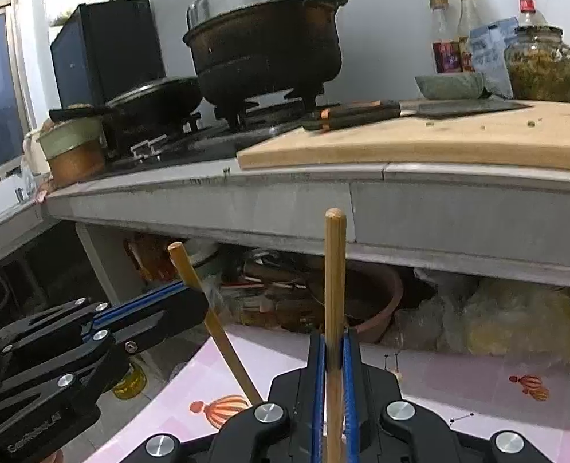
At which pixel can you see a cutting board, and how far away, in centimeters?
(478, 141), 22.3 centimeters

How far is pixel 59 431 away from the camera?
3.28 inches

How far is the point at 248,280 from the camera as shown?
774 millimetres

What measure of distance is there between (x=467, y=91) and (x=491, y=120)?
0.729ft

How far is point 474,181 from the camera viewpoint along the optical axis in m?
0.22

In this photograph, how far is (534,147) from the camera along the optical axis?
195mm

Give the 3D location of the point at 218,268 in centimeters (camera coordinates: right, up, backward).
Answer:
(-17.2, -9.3, -89.2)

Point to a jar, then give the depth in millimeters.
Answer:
(541, 63), 373 millimeters

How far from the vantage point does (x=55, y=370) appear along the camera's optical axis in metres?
0.10

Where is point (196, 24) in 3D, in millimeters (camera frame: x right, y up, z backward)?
(-169, 372, -545)

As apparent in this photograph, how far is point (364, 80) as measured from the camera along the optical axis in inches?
31.27

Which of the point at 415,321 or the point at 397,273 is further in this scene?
the point at 397,273

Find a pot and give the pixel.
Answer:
(266, 40)

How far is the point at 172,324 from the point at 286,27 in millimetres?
500

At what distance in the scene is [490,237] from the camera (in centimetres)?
22.6

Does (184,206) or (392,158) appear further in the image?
(184,206)

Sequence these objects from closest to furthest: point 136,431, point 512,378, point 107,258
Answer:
point 512,378
point 136,431
point 107,258

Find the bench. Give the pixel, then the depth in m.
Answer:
(506, 189), 0.207 m

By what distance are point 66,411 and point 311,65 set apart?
56.7 centimetres

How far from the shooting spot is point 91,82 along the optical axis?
1013mm

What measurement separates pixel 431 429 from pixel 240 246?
93.2cm

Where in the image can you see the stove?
(197, 138)

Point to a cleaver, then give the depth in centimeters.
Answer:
[392, 110], 36.8 centimeters
